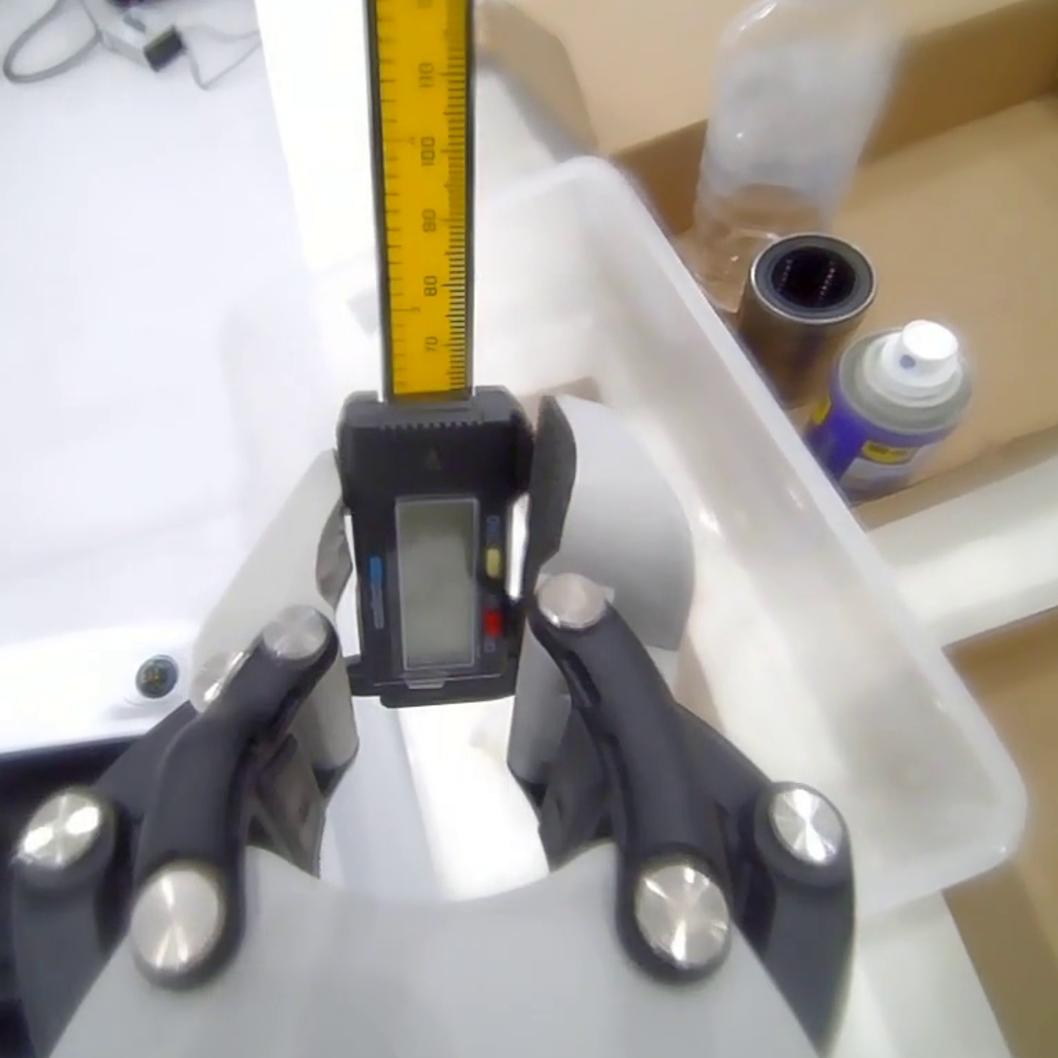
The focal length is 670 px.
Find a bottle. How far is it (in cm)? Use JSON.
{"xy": [805, 61], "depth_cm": 23.7}
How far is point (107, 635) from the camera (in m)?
0.792
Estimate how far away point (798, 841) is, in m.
0.067
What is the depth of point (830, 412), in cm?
24.2
